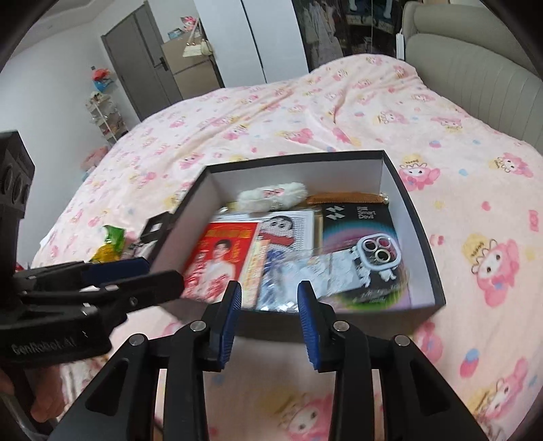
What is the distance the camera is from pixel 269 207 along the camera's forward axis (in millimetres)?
305

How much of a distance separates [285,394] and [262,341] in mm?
73

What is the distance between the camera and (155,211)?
453mm

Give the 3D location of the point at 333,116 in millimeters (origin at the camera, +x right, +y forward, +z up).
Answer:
(183, 503, 322)

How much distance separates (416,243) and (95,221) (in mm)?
782

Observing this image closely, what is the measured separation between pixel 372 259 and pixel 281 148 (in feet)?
1.18

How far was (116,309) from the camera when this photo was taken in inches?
2.89

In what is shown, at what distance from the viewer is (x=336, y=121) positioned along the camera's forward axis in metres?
0.48

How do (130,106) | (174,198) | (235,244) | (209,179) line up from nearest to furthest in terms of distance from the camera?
(235,244) < (209,179) < (174,198) < (130,106)

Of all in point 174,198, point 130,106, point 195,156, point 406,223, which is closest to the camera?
point 406,223

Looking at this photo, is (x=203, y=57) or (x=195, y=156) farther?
(x=203, y=57)

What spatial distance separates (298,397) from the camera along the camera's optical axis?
0.569ft

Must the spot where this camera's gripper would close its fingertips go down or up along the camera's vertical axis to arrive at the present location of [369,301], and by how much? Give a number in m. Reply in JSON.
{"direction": "down", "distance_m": 0.034}

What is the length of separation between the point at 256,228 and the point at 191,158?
39.5 cm

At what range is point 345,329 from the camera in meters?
0.07

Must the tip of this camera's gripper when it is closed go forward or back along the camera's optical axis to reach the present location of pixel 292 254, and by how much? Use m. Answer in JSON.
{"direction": "forward", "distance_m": 0.123}

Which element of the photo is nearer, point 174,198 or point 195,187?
point 195,187

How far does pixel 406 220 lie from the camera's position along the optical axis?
0.20 metres

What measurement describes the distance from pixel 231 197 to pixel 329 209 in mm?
180

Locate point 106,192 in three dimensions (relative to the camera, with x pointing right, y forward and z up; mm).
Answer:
(-641, 636, 154)

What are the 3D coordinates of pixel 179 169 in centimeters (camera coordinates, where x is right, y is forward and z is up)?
(-25.2, 53.9, 17.5)

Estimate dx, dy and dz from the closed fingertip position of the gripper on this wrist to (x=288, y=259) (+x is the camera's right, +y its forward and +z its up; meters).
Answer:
(0.022, 0.118, 0.004)

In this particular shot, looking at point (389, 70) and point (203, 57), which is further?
point (203, 57)

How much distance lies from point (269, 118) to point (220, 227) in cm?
47.7

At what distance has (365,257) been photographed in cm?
21.4

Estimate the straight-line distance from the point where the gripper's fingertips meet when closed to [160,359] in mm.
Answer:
81

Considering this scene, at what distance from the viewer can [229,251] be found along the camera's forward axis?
0.910ft
